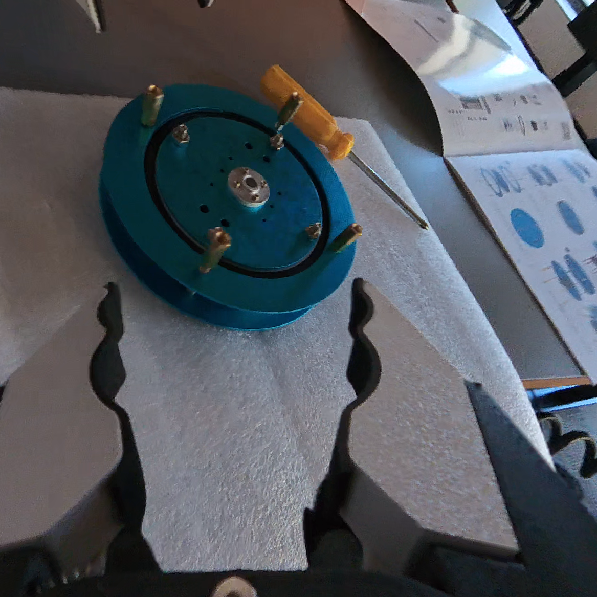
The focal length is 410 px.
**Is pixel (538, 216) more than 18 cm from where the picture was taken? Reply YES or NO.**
YES

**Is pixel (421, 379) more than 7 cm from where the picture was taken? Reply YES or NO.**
YES

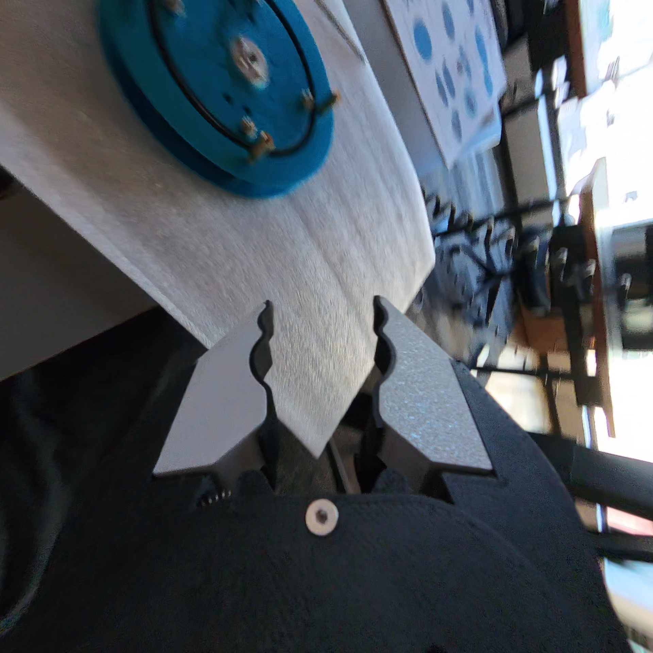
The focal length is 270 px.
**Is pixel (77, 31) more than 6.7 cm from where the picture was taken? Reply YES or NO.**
YES

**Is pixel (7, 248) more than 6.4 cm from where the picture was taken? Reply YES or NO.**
YES

